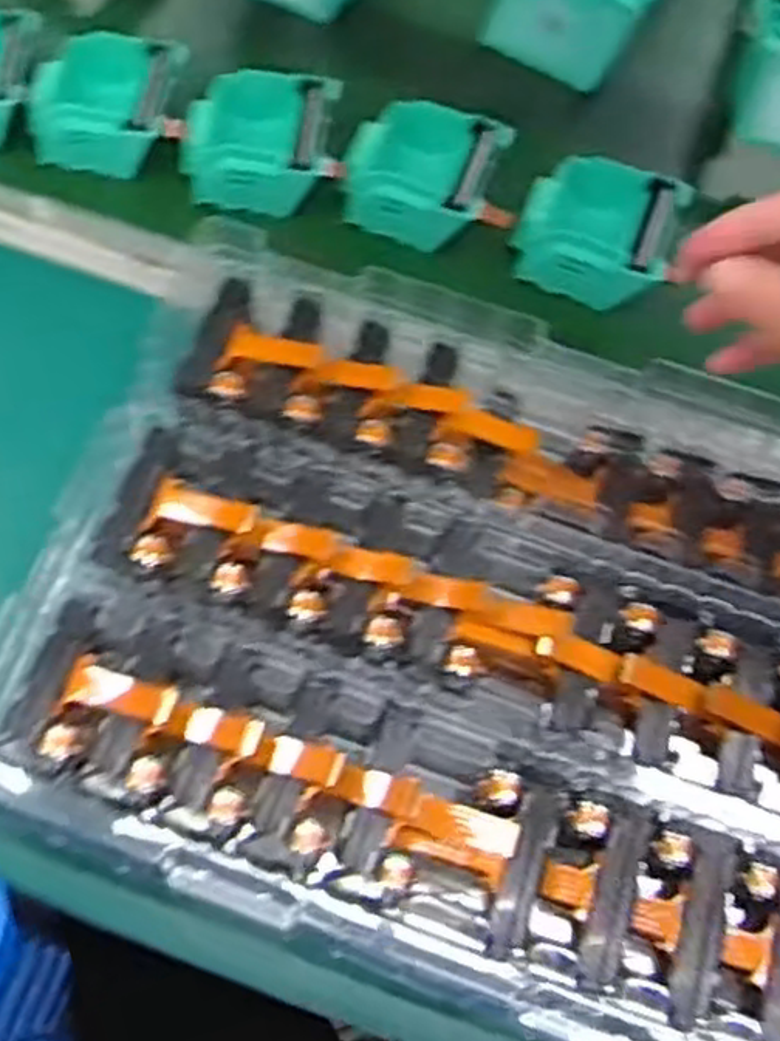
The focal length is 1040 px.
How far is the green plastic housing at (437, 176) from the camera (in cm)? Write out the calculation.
Edge pixels: (346, 151), (485, 203)
Real span ≈ 8.6 cm
Span in pixels = √((485 - 346)² + (203 - 151)²) = 148 px
Distance from the camera = focal length · real span / span in pixels = 1040 · 8.6 / 148 = 60.4 cm
